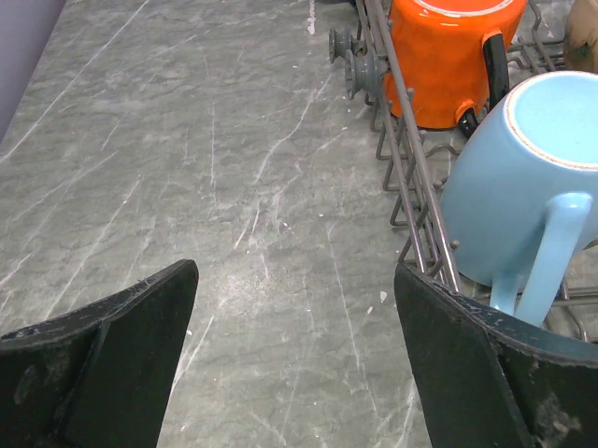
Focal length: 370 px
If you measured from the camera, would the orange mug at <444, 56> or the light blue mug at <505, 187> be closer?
the light blue mug
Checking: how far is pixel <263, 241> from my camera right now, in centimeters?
25.9 centimeters
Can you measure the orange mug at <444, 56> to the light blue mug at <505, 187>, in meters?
0.114 meters
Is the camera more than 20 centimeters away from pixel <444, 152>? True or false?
true
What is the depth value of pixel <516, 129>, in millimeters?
155 millimeters
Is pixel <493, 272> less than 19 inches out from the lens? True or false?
true
